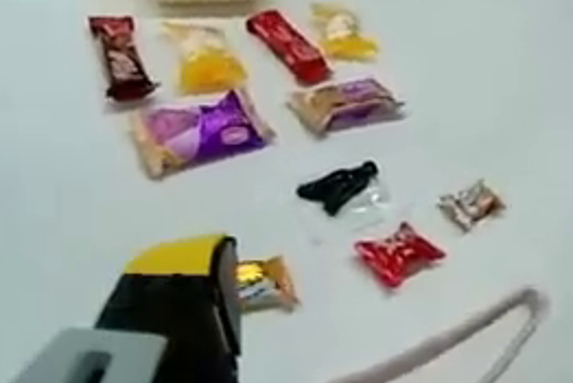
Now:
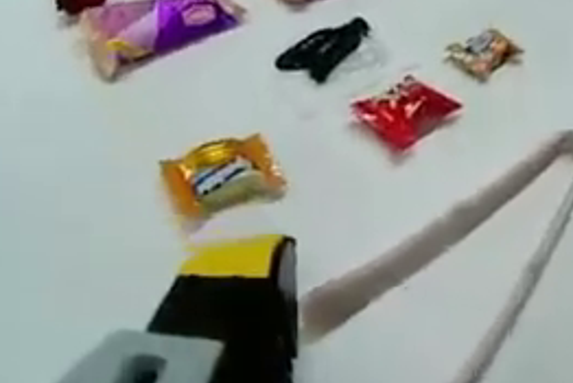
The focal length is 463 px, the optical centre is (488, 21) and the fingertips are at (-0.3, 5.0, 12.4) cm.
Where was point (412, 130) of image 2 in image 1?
[402, 272]
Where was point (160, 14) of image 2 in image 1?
[202, 130]
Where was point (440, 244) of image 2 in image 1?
[413, 363]
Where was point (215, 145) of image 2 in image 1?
[248, 265]
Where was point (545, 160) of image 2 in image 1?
[505, 308]
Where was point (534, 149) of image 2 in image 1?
[497, 300]
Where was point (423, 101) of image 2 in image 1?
[414, 249]
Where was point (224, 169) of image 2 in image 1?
[253, 286]
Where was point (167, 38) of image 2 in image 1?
[206, 151]
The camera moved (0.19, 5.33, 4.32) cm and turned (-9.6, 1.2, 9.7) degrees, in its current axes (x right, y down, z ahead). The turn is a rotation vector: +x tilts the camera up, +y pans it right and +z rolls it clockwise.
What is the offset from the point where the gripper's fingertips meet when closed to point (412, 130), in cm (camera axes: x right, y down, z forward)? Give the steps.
Same point in image 1: (402, 272)
Lens distortion: too large to triangulate
Depth ≈ 18.4 cm
Right of the camera = (x − centre x) × depth ÷ focal length = (412 − 488) × 18.4 ÷ 463 = -3.0 cm
Down from the camera = (y − centre y) × depth ÷ focal length = (130 − 21) × 18.4 ÷ 463 = 4.3 cm
From the fingertips = (right, down, depth) − fingertips = (-3.0, 4.3, 18.4) − (-0.3, 5.0, 12.4) = (-2.7, -0.7, 6.0) cm
Would closing now pinch that exact spot? no
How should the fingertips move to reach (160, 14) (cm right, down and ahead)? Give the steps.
Same point in image 1: (202, 130)
Lens distortion: too large to triangulate
Depth ≈ 17.8 cm
Right of the camera ≈ -15.5 cm
Down from the camera ≈ -0.4 cm
From the fingertips = (right, down, depth) − fingertips = (-15.5, -0.4, 17.8) − (-0.3, 5.0, 12.4) = (-15.2, -5.4, 5.4) cm
Would closing now pinch that exact spot? no
